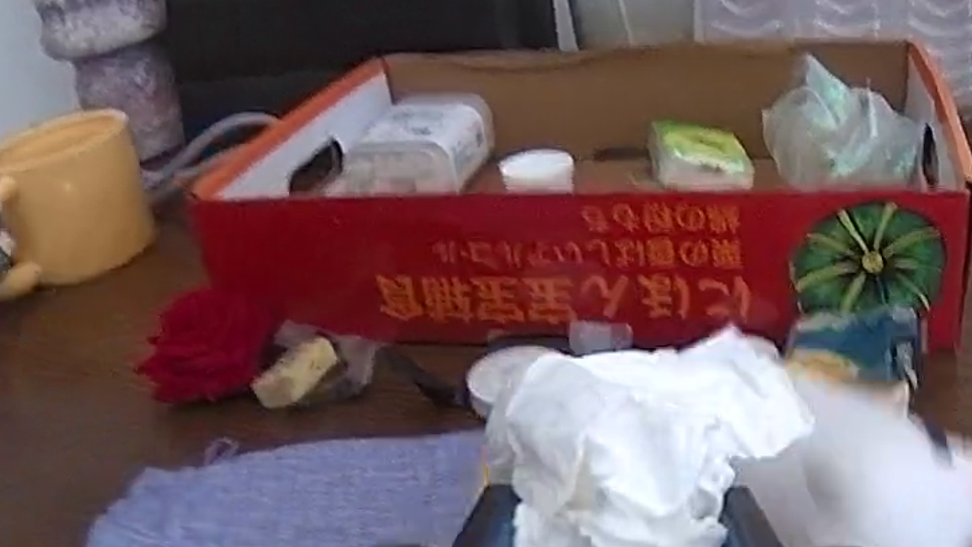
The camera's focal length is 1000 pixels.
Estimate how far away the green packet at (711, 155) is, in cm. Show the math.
True size ≈ 5.5 cm
Endpoints: (650, 155), (748, 155)
Size in the image = 748 − 650 = 98 px
Distance from the camera = focal length × true size ÷ size in the image = 1000 × 5.5 ÷ 98 = 56.1 cm
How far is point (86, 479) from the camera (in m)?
0.350
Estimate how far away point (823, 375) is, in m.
0.338
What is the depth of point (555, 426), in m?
0.137
